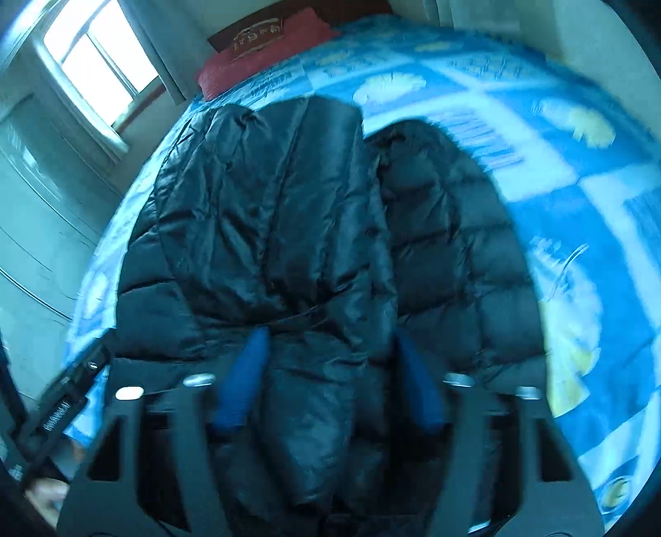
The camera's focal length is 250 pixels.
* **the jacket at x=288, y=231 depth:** 5 in.
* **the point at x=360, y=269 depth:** 5 in.
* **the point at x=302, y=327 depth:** 5 in.
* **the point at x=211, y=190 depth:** 6 in.
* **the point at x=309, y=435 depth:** 3 in.
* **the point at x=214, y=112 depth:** 6 in.
